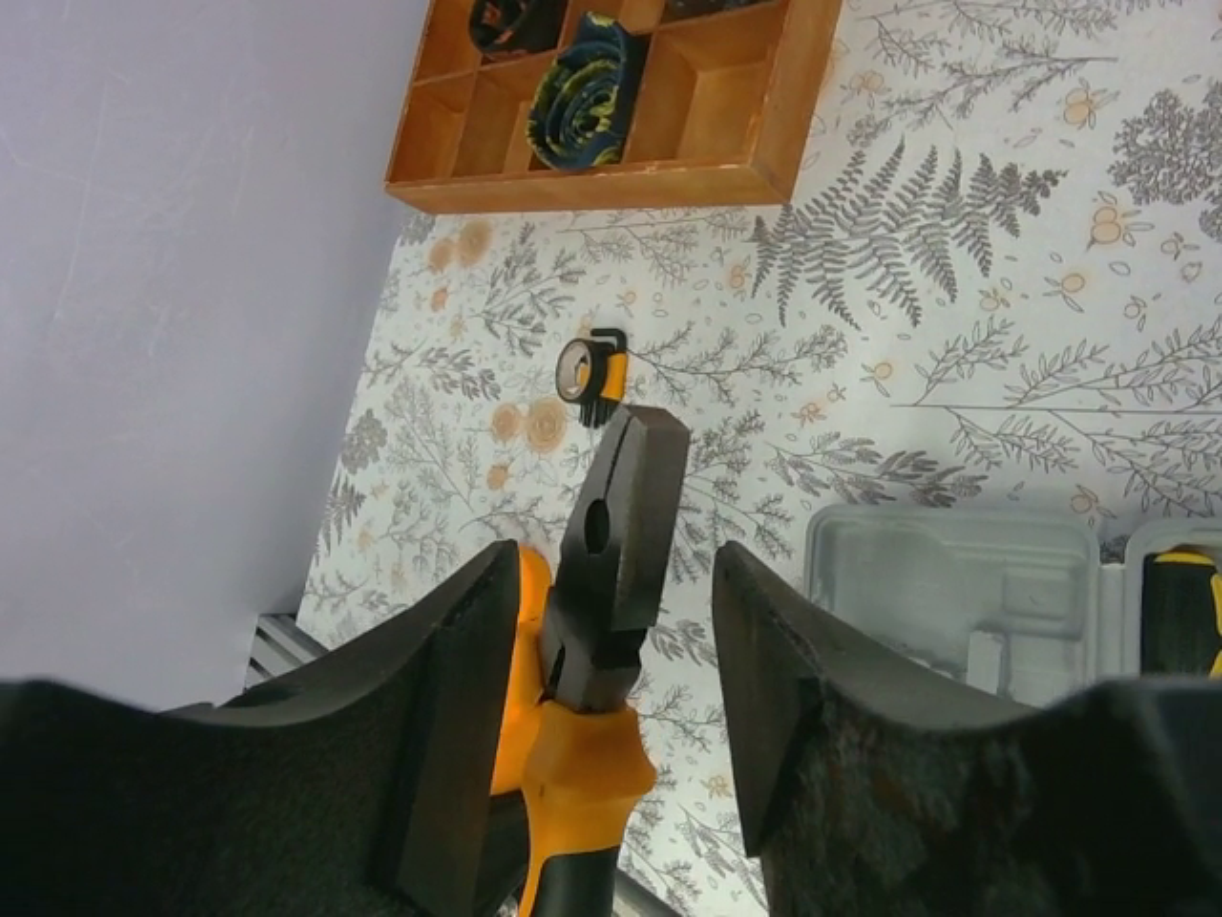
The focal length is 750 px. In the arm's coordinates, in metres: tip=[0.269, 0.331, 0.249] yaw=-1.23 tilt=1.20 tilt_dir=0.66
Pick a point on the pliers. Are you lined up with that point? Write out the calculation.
Pliers: at (621, 526)
Where the gripper would land, going straight down: (614, 560)
Offset right in the image ≈ 0.020 m
Offset up in the image ≈ 0.002 m
Image right, in the arm's axes = (cos(yaw), sin(yaw)) = (cos(-1.23), sin(-1.23)) = (0.334, -0.942)
Image up, in the arm's axes = (-sin(yaw), cos(yaw)) = (0.942, 0.334)
Move = offset right × image right + offset up × image up = 0.020 × (0.334, -0.942) + 0.002 × (0.942, 0.334) = (0.009, -0.018) m
Goal = tip + move = (0.269, 0.331) + (0.009, -0.018) = (0.278, 0.313) m
Distance to move = √(0.009² + (-0.018)²) = 0.02012 m
Lined up (within 0.02 m)? 0.02012 ≥ 0.02, so no
